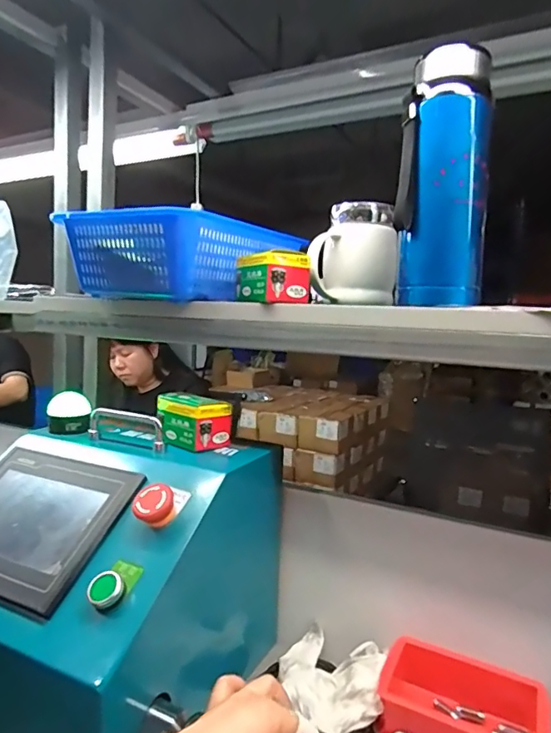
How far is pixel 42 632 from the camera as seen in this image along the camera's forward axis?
412 millimetres

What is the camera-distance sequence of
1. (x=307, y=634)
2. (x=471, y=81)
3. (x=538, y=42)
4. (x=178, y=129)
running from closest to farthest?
(x=471, y=81) → (x=307, y=634) → (x=538, y=42) → (x=178, y=129)

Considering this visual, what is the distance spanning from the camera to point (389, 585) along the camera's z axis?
582mm

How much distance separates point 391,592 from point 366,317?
0.332 metres

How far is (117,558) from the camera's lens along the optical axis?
444 millimetres

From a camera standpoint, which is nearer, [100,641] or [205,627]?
[100,641]

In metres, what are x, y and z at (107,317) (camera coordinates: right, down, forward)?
(-0.214, -0.063, 0.639)

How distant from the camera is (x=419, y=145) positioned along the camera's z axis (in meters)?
0.455

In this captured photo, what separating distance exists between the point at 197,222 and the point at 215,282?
0.262 ft

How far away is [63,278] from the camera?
0.877 meters

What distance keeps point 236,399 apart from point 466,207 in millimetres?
1544

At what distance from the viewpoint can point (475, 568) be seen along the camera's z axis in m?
0.528

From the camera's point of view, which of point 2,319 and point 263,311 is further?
point 2,319

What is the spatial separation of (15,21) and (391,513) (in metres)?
0.864

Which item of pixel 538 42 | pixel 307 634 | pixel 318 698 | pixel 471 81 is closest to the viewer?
pixel 471 81

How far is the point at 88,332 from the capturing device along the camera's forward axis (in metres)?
0.663

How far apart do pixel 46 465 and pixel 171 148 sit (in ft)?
2.667

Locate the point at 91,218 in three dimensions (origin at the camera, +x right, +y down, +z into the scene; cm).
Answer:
(-20.3, -16.4, 55.4)

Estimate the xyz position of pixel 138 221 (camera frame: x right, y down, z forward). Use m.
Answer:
(-0.145, -0.154, 0.531)

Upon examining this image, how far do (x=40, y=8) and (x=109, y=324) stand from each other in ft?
1.797

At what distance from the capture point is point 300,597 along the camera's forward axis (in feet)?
2.096

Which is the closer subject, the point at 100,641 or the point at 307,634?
the point at 100,641

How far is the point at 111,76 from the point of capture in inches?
32.14
